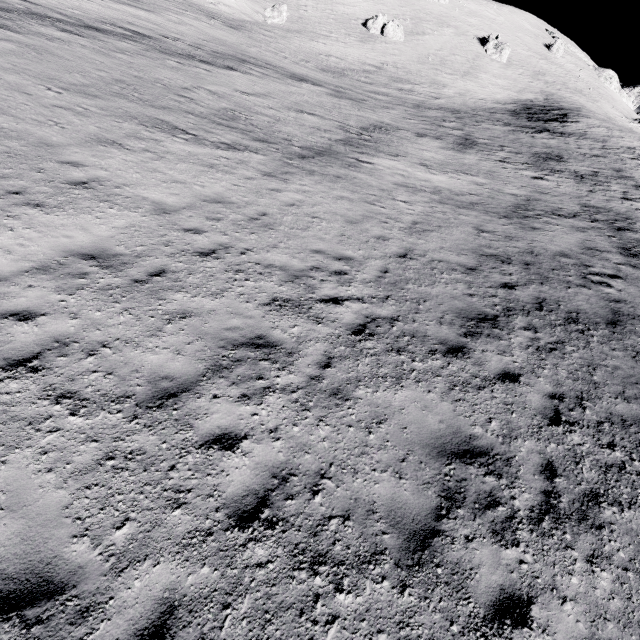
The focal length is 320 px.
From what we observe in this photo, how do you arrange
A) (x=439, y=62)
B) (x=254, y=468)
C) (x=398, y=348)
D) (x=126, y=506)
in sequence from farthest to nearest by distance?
(x=439, y=62) → (x=398, y=348) → (x=254, y=468) → (x=126, y=506)

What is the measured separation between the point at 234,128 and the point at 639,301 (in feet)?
55.9

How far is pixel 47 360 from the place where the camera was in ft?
16.1

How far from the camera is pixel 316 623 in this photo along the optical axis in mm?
3400

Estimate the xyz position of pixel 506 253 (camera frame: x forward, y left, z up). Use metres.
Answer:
(11.59, -6.76, 2.41)

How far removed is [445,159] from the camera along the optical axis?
2028 cm

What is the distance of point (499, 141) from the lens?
28.7 m

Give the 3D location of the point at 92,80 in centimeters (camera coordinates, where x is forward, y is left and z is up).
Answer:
(1348, 958, 1009)

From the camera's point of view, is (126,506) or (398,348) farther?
(398,348)

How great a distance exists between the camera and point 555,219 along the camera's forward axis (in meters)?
15.5

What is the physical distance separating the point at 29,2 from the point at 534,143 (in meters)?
40.4

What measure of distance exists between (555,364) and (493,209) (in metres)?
10.2

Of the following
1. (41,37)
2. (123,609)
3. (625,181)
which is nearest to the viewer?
(123,609)

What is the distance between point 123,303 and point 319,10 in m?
80.1

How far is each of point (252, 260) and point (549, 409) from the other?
285 inches

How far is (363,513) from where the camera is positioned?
4.29 m

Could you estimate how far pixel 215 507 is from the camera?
404 cm

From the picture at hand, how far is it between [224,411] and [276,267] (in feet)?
13.6

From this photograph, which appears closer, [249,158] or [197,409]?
[197,409]

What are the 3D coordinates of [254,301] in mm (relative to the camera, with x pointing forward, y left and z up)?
(6973, 1427, 403)

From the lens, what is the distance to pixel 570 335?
8.38 meters

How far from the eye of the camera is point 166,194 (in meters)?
9.27

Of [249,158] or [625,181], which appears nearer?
[249,158]
